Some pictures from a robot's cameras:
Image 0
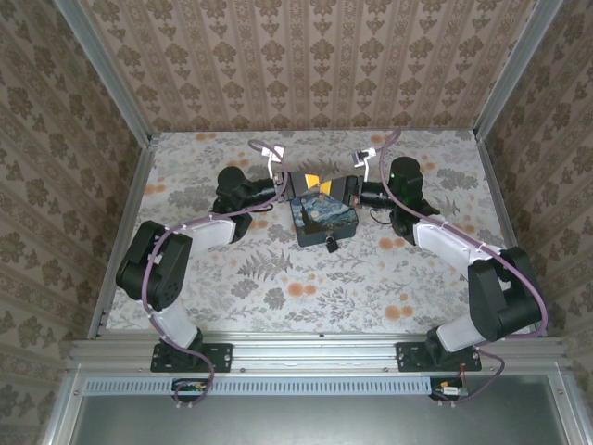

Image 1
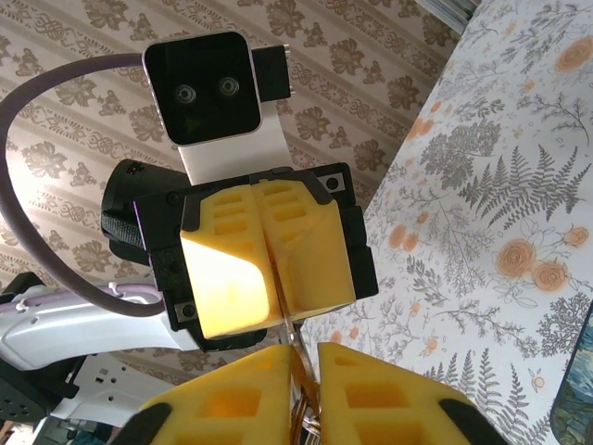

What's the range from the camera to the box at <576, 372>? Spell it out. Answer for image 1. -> Twenty centimetres.
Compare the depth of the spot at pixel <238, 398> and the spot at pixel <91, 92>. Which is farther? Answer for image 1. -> The spot at pixel <91, 92>.
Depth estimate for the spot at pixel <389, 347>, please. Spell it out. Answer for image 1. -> Forty-seven centimetres.
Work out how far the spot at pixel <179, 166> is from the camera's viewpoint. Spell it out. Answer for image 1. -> Sixty-nine centimetres.
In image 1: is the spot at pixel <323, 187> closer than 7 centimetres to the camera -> No.
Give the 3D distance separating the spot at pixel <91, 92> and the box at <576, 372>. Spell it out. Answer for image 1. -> Seventy-four centimetres.
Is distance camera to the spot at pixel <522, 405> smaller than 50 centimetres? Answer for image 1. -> Yes.
